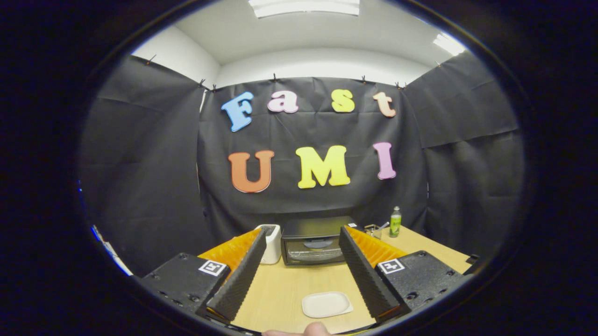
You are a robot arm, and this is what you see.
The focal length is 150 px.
Is the white appliance at 272,244 in excess of 130 centimetres from the lens?
(a) No
(b) Yes
(a)
Is the black toaster oven at 314,243 in excess of 70 centimetres from the lens?
(a) No
(b) Yes
(a)
Is the point at 246,198 in excess of 200 centimetres from the lens?
(a) No
(b) Yes
(a)
Is the green bottle at 394,222 in excess of 30 centimetres from the lens?
(a) Yes
(b) No
(a)
Is the point at 350,188 in excess of 200 centimetres from the lens?
(a) Yes
(b) No
(b)
Is the point at 352,106 in excess of 160 centimetres from the lens?
(a) Yes
(b) No
(b)
